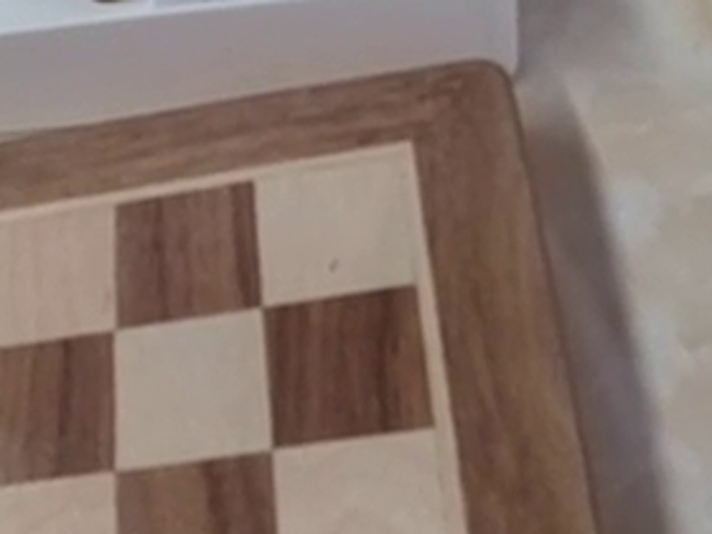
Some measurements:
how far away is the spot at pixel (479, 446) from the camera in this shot It's roughly 22.9 centimeters from the lens.
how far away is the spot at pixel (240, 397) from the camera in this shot Somewhere near 24.0 centimeters.
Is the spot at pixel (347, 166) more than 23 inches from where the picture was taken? No
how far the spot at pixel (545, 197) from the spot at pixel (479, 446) It comes to 7.6 centimeters.
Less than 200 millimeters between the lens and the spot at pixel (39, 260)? No
